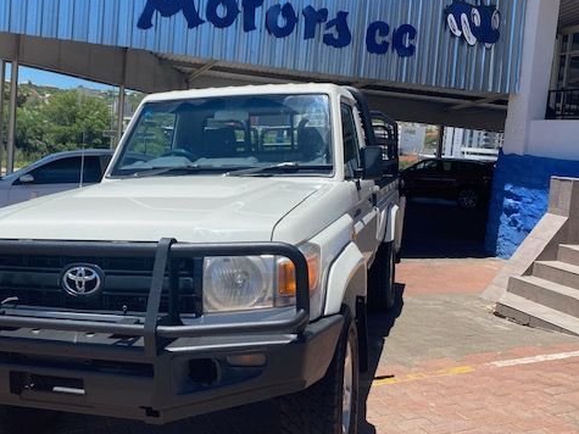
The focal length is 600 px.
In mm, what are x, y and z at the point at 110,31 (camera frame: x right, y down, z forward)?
(-2666, -2768, 8772)

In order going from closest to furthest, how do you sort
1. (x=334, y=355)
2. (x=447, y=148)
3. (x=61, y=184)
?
(x=334, y=355)
(x=61, y=184)
(x=447, y=148)

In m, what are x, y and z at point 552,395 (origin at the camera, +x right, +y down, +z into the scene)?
(1.74, 1.18, 4.17)

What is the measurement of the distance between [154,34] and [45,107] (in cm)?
199

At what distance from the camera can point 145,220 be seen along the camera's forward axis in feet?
8.31

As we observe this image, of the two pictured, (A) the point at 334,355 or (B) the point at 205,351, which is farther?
(A) the point at 334,355

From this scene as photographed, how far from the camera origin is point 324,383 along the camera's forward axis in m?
2.68

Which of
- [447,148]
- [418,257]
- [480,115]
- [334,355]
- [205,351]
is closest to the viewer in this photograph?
[205,351]

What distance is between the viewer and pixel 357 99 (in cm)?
489

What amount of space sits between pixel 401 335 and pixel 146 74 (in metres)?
10.2

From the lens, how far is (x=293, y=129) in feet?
13.0

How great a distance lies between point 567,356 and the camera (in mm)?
5046

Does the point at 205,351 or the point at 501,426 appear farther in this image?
the point at 501,426

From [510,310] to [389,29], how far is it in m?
5.74

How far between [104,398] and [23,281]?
666 mm

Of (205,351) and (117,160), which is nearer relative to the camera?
(205,351)

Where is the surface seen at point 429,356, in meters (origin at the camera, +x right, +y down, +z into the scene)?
(1.13, 1.13, 5.01)

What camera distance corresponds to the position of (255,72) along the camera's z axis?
13377 millimetres

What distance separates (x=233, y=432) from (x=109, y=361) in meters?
1.44

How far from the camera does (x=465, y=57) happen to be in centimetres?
1090

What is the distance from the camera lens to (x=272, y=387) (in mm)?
2372

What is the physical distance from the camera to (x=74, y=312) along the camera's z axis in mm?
2480

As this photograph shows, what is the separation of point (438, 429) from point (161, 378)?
2.03 meters
